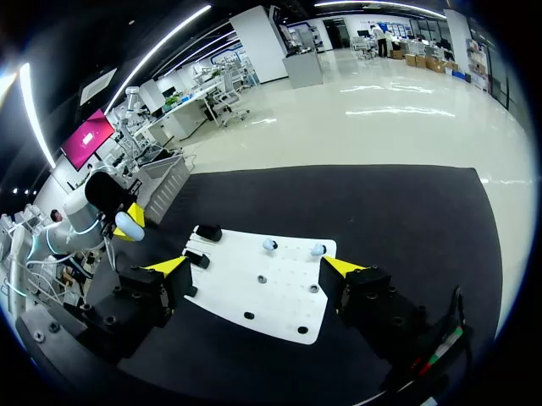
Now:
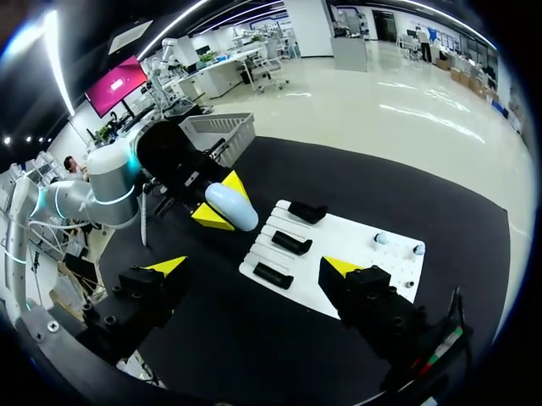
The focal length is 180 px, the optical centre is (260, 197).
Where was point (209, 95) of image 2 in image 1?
[178, 137]
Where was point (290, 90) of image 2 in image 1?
[252, 118]
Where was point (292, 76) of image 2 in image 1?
[253, 104]
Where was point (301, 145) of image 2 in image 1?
[221, 175]
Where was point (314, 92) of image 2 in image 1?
[275, 116]
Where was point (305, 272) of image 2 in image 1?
[211, 283]
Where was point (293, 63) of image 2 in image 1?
[253, 91]
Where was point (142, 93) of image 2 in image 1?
[117, 142]
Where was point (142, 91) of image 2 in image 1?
[116, 141]
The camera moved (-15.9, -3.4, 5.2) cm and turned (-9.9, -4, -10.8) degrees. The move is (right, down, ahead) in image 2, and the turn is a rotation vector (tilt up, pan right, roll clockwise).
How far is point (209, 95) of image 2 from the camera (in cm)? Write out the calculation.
Same point in image 1: (178, 137)
Lens distortion: too large to triangulate
Depth ≈ 355.9 cm
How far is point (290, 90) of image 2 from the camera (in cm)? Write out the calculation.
Same point in image 1: (252, 118)
Lens distortion: too large to triangulate
Depth ≈ 256.0 cm
